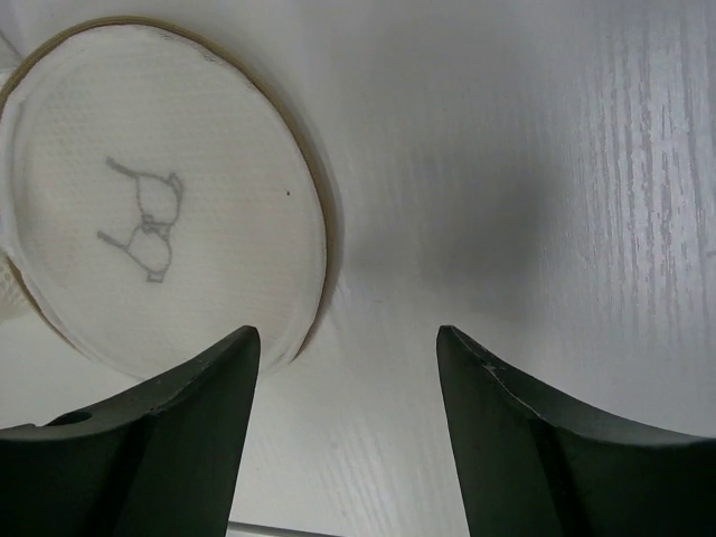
Input: The gripper tips — how far from the lid at <157, 201>, in meters?
Output: 0.106 meters
